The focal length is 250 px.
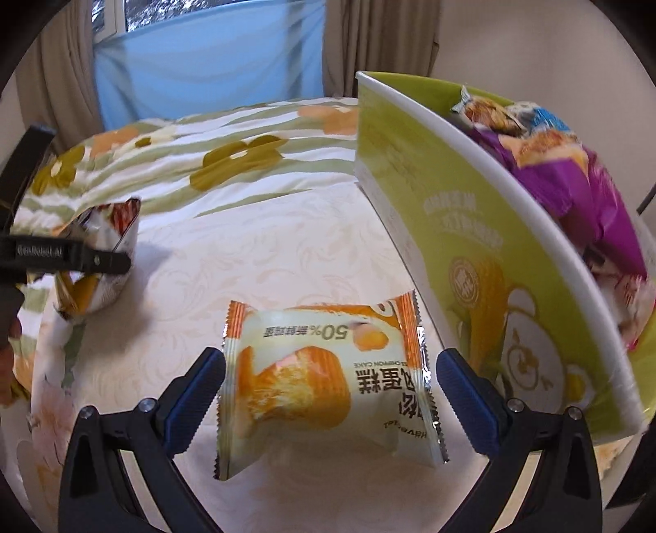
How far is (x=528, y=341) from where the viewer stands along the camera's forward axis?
0.252 feet

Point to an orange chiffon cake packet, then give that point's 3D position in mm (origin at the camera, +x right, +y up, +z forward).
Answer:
[328, 381], at (0, -40, 94)

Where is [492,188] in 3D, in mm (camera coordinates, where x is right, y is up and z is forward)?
(65, 37, 80)

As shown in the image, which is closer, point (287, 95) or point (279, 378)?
point (279, 378)

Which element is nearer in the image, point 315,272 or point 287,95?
point 315,272

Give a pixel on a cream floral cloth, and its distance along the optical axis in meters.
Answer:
(263,263), 0.199 meters

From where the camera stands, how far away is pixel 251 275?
192mm

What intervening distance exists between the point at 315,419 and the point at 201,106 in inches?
58.85

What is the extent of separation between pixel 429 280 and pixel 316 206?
0.14 metres

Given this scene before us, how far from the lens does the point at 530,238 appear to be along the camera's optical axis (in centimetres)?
6.8

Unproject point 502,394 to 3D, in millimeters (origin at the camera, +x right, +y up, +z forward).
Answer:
(89, -58, 97)

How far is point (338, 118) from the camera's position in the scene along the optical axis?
0.71 m

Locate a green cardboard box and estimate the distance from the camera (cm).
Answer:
[472, 230], 10.2 cm

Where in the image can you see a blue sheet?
[205,70]

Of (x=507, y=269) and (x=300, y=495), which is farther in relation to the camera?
(x=300, y=495)

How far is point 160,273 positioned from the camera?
188 millimetres

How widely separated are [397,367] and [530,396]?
0.07 m

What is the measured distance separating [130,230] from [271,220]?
0.428 feet

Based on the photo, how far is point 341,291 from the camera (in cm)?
18.7

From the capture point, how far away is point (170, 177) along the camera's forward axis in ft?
1.88

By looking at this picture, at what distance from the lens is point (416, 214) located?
152 mm
